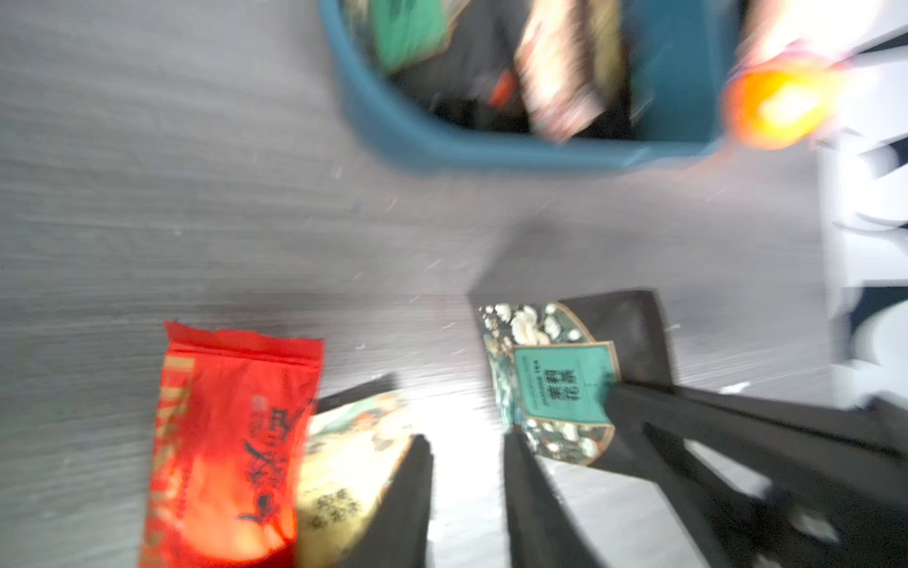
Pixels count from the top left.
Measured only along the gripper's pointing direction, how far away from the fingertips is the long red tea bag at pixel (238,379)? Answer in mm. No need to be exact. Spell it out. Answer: Twenty-seven millimetres
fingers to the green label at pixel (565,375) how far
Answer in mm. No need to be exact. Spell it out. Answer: Sixty-six millimetres
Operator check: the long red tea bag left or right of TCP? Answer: Left
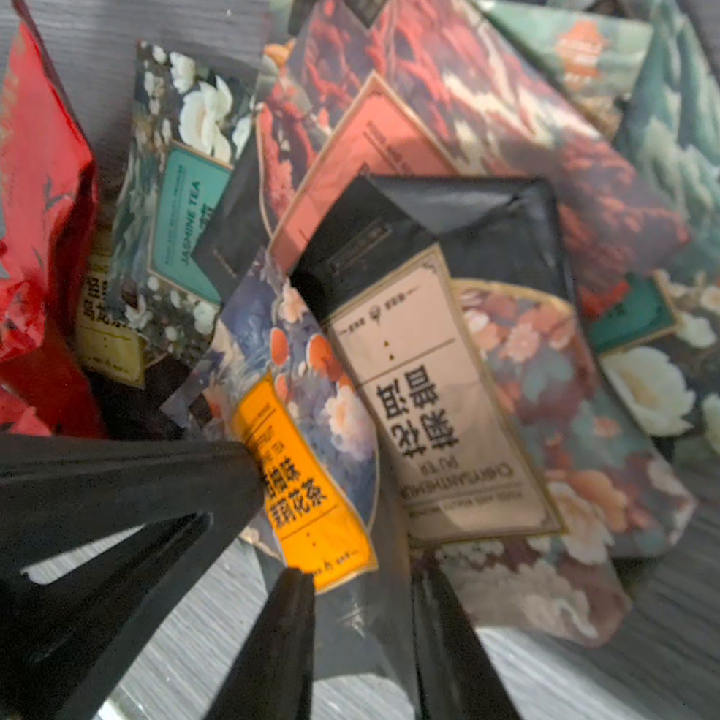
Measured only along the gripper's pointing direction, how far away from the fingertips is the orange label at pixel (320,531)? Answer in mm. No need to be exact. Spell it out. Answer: Eight millimetres
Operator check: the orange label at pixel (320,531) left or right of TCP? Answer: Left
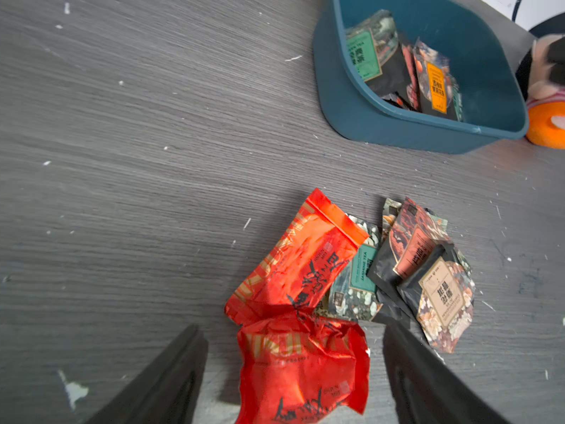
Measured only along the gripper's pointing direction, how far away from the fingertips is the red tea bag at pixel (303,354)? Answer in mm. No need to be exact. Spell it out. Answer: Twenty-seven millimetres
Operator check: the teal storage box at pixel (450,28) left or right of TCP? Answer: Right
